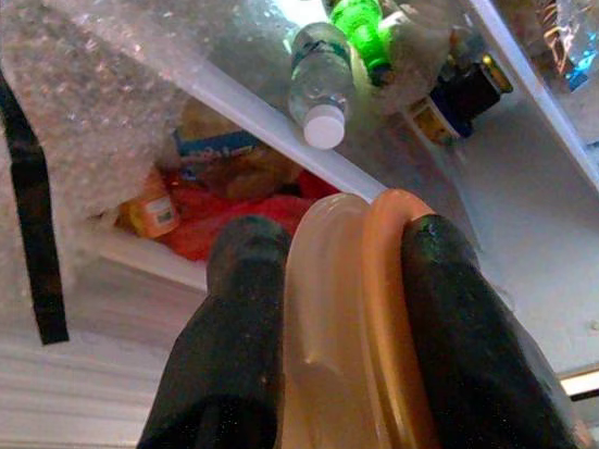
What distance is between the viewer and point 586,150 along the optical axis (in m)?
0.366

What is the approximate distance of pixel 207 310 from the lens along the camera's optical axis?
0.222ft

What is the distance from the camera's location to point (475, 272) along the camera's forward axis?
0.242 ft

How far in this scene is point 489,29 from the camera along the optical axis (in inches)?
9.60

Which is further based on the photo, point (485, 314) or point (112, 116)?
point (112, 116)

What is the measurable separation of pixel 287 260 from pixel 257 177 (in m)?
0.408

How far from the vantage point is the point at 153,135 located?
0.224 m

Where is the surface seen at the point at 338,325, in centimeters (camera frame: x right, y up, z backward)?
(0.6, -1.6, -7.1)

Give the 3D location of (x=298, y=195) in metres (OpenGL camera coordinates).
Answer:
(-0.002, 0.032, -0.491)

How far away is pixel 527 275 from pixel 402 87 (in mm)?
276

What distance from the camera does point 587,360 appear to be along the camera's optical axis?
48.2cm

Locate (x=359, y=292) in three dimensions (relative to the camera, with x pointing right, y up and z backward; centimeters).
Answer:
(1.0, -1.2, -7.5)

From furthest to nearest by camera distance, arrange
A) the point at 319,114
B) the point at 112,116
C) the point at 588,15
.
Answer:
the point at 319,114 → the point at 588,15 → the point at 112,116

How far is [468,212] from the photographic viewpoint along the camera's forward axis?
1.988 feet

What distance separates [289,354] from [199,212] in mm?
428

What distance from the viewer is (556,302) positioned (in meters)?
0.510

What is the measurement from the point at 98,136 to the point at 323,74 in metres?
0.198

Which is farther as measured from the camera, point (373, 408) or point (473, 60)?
point (473, 60)

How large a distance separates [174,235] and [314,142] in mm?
232

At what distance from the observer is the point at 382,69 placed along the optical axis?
50.0 cm

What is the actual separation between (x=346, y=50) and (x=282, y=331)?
0.357 meters

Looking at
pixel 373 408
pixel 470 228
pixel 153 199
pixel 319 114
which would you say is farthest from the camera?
pixel 470 228

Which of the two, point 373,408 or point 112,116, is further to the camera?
point 112,116
